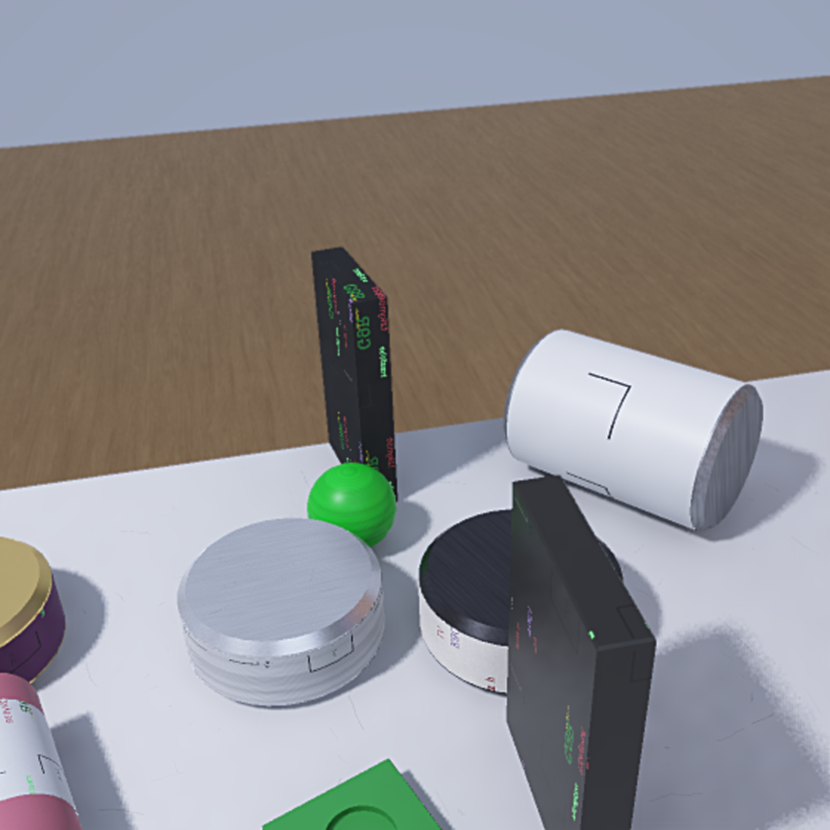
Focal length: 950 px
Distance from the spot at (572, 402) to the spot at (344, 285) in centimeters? around 12.3 cm
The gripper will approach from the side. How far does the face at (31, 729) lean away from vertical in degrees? around 40 deg
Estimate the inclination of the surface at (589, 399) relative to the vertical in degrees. around 43 deg
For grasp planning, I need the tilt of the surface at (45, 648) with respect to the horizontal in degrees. around 90 deg
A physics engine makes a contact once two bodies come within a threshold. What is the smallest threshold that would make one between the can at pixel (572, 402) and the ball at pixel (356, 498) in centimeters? around 6.9 cm
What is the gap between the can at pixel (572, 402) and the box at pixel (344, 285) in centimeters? around 5.8 cm
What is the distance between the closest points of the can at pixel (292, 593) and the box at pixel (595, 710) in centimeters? around 6.1 cm
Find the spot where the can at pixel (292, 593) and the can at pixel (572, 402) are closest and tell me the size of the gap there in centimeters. around 10.6 cm
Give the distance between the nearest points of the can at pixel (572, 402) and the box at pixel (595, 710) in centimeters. around 11.8 cm
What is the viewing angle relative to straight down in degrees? around 59 deg
